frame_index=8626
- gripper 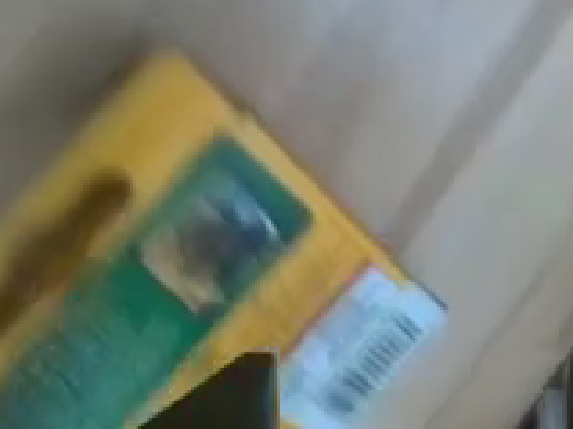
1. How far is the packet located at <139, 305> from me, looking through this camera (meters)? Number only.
0.152
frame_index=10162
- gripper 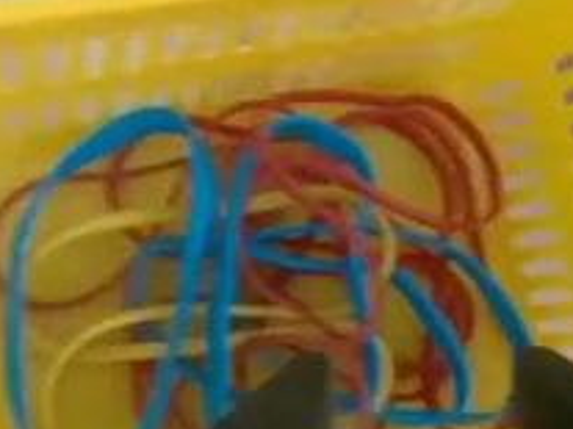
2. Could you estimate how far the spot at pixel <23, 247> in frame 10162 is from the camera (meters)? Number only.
0.177
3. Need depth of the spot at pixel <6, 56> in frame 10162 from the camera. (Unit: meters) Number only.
0.147
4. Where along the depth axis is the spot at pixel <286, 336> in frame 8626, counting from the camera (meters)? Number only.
0.183
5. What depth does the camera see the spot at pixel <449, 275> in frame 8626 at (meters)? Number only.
0.233
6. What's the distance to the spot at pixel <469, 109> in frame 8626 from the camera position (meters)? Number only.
0.198
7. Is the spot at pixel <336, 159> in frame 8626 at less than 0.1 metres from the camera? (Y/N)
N
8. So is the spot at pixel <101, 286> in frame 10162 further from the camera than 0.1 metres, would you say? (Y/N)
Y
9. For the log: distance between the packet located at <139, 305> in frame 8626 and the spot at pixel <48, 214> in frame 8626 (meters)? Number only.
0.027
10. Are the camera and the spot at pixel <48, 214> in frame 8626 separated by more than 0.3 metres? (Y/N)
N
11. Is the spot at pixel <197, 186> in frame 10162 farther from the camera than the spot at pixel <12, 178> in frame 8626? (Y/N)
Y
